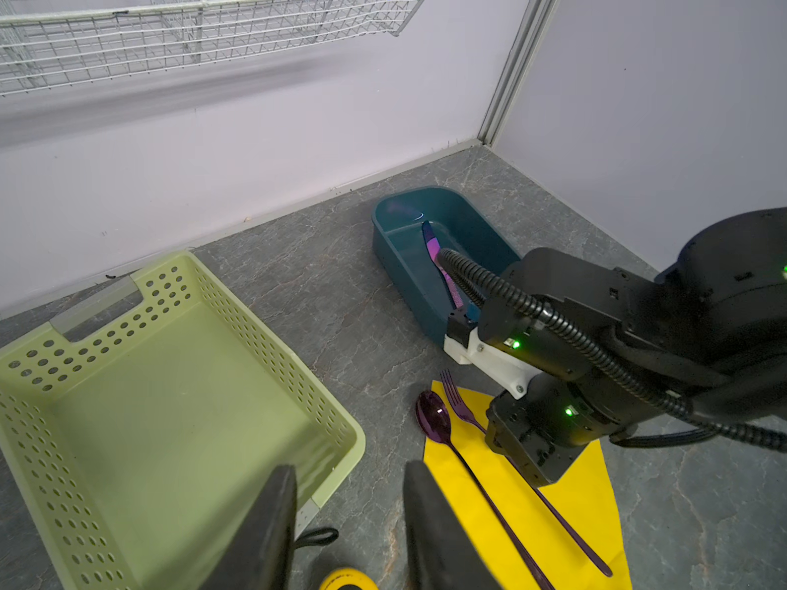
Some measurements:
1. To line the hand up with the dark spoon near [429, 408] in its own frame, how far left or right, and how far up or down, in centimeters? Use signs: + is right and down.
9.8, 18.5
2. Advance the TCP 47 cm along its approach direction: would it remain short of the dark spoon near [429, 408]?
No
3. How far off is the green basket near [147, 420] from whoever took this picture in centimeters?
35.7
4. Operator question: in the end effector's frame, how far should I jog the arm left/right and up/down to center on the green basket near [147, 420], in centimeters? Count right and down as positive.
-20.7, 18.6
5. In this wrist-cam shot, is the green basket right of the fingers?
No
